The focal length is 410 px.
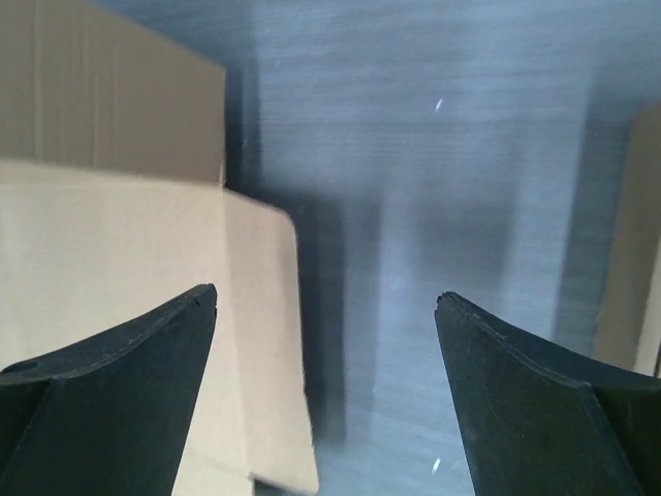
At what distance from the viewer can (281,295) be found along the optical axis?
0.244 metres

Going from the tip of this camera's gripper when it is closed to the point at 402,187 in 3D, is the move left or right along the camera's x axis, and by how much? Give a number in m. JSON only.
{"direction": "right", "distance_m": 0.039}

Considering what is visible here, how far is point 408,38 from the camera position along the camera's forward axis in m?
0.197

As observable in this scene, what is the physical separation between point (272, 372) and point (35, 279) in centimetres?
23.1

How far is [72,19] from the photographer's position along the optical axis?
0.455ft

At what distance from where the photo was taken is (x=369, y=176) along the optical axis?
21.5cm

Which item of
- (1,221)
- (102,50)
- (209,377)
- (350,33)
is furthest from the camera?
(1,221)

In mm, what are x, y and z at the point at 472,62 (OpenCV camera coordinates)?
(66, -86, 188)

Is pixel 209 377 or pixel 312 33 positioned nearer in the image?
pixel 312 33

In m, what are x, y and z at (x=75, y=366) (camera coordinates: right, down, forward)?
(-0.048, 0.022, 0.074)

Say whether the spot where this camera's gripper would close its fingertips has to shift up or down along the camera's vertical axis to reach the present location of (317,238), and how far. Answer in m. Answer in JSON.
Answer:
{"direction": "up", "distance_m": 0.023}

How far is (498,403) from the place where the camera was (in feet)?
0.311

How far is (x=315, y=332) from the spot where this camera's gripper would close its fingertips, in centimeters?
9.8

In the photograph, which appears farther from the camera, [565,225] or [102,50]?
[565,225]

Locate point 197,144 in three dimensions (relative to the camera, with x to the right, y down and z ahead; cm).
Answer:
(-6.8, -5.2, 20.3)

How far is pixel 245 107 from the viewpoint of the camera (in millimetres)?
237

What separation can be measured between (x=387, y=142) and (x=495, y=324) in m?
0.127

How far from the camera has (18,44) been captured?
0.124 m

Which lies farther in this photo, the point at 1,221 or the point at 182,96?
the point at 1,221

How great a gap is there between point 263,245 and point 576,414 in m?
0.197

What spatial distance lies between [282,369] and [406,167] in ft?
0.473

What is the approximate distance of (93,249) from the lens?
0.991ft

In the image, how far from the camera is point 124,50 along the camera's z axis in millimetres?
158

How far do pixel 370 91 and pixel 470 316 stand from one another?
0.138 m

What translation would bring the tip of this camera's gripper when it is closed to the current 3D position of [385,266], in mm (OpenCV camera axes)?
(32, -8, 70)

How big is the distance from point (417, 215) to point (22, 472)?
0.592ft

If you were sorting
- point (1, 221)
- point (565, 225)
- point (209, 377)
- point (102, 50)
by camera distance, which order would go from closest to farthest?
point (102, 50) → point (565, 225) → point (209, 377) → point (1, 221)
